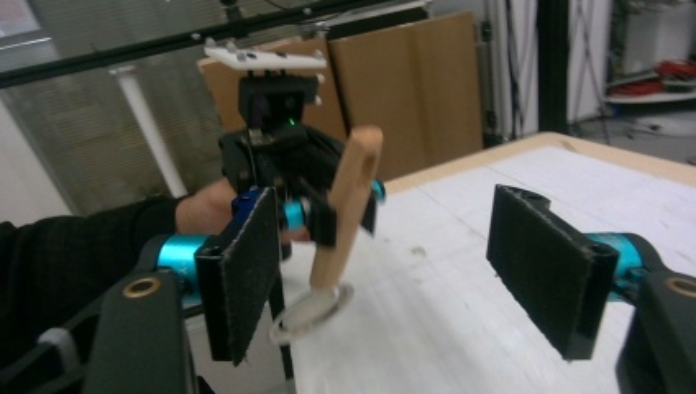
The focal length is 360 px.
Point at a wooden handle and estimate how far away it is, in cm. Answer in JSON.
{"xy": [352, 187], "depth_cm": 16.6}
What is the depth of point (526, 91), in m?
1.366
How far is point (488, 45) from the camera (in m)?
2.095
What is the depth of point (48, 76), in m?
0.966
